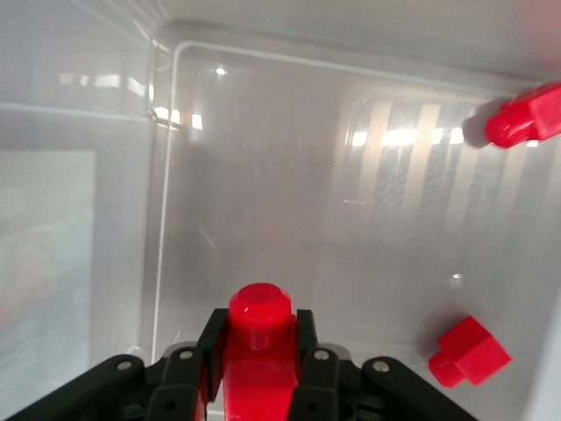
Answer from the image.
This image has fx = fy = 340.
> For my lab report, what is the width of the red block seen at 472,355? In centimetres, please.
5.8 cm
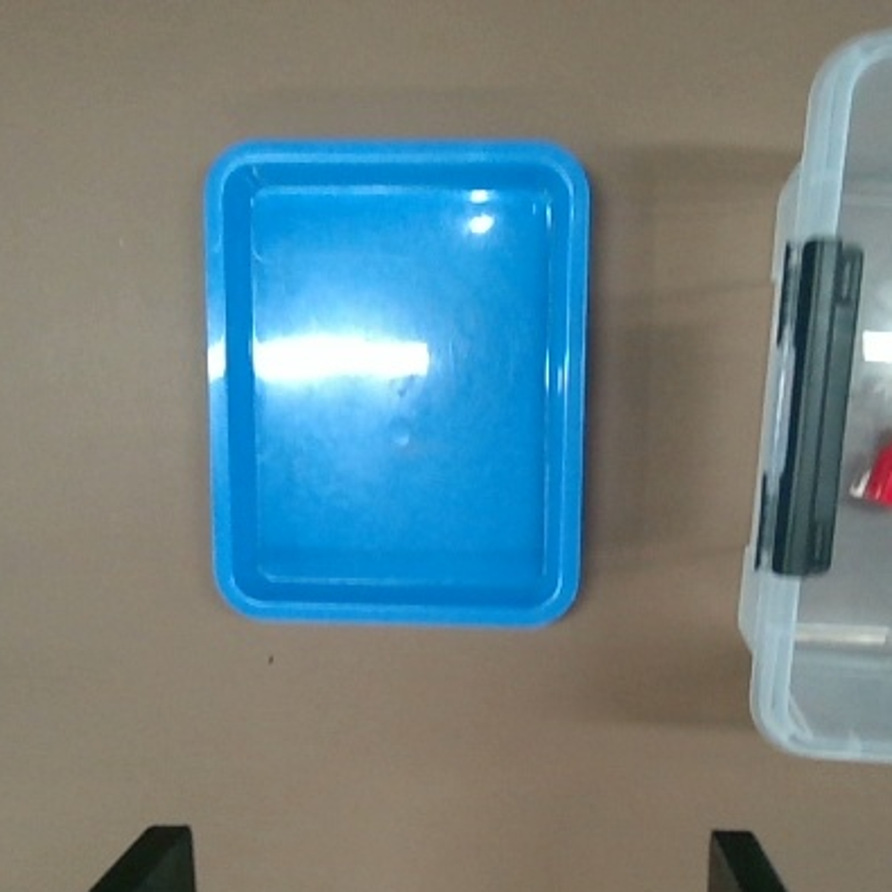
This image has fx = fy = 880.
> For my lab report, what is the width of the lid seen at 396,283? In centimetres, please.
26.2 cm
